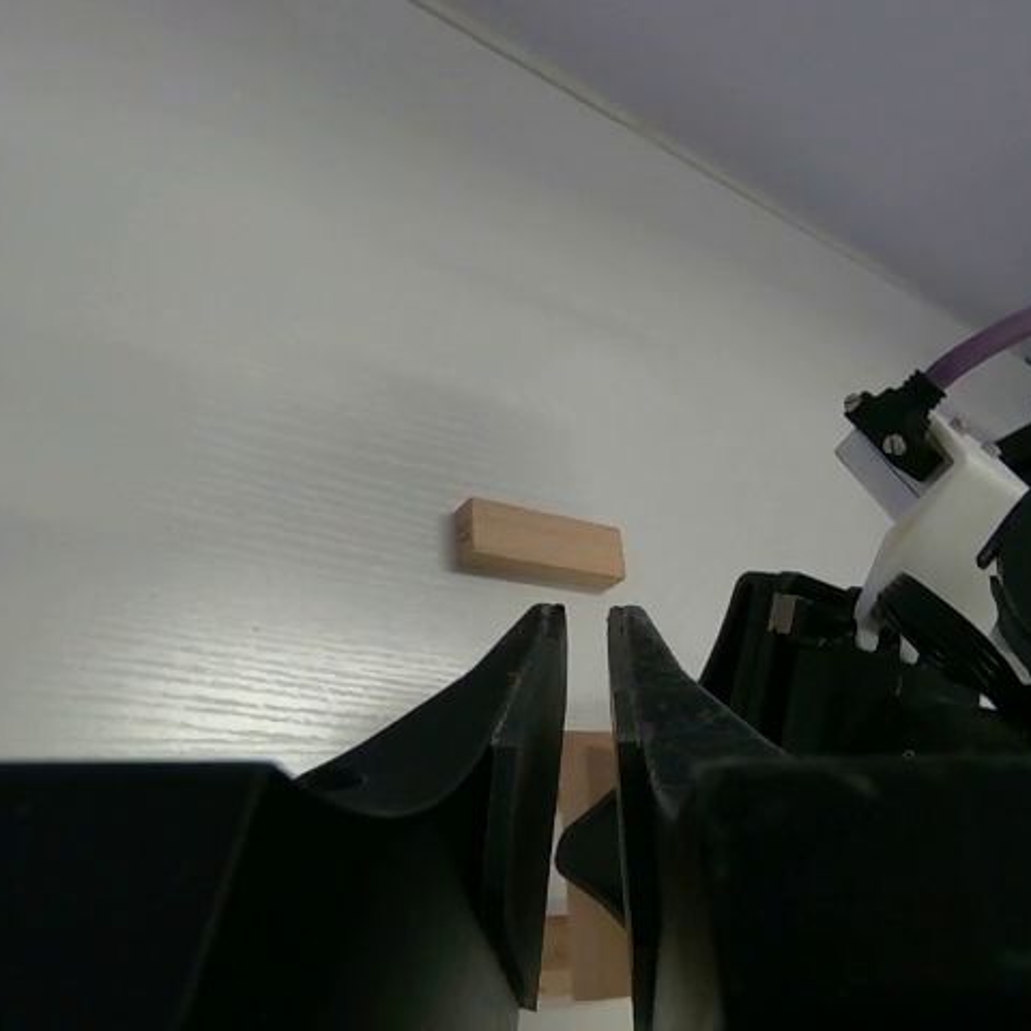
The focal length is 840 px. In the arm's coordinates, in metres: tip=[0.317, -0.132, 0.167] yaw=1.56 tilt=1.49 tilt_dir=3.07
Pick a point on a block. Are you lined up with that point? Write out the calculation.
Block: at (516, 542)
Where the gripper would land if lowered vertically: (288, 812)
Offset right in the image ≈ 0.063 m
Offset up in the image ≈ 0.113 m
Image right, in the arm's axes = (cos(yaw), sin(yaw)) = (cos(1.56), sin(1.56)) = (0.011, 1.000)
Image up, in the arm's axes = (-sin(yaw), cos(yaw)) = (-1.000, 0.011)
Move = offset right × image right + offset up × image up = 0.063 × (0.011, 1.000) + 0.113 × (-1.000, 0.011) = (-0.112, 0.064) m
Target = tip + move = (0.317, -0.132) + (-0.112, 0.064) = (0.205, -0.068) m
Distance to move = √((-0.112)² + 0.064²) = 0.129 m
Lined up (within 0.02 m)? 0.129 ≥ 0.02, so no
